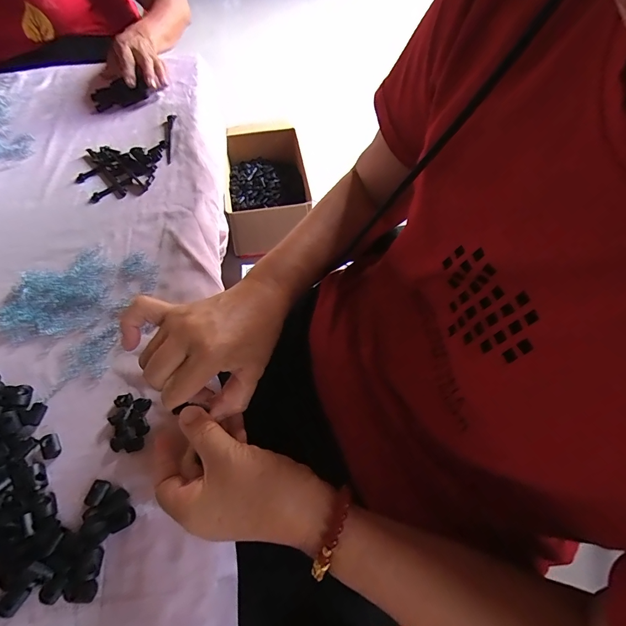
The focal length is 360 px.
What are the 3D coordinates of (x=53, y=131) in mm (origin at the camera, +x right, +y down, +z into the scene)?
(-431, -302, 594)

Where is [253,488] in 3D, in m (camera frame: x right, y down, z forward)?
(-0.039, 0.115, 0.234)

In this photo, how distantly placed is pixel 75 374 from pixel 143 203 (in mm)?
252

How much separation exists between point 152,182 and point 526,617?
0.60m

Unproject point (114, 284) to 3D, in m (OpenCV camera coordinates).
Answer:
(-0.232, -0.034, 0.419)

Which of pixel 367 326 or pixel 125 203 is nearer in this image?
pixel 367 326

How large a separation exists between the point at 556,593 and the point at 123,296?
0.46 metres

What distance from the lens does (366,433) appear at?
0.30 metres

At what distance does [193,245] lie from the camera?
44.1 cm

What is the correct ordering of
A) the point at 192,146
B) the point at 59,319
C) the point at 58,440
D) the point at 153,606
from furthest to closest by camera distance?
the point at 192,146 → the point at 59,319 → the point at 58,440 → the point at 153,606

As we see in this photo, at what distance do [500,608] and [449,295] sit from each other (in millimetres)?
194

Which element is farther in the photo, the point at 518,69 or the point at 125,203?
the point at 125,203

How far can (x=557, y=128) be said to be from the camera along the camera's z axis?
17.1 centimetres

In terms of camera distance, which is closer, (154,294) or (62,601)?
(62,601)

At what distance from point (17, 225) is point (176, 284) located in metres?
0.26

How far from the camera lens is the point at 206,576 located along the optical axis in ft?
0.90

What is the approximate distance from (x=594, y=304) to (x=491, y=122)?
0.11m

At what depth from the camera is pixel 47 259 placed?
17.57 inches

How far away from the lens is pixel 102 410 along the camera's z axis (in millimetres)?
345

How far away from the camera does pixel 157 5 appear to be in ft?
2.65

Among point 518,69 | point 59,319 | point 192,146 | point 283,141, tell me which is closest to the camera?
point 518,69

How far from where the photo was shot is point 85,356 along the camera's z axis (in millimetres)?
370

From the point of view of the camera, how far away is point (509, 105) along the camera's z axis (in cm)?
19.1
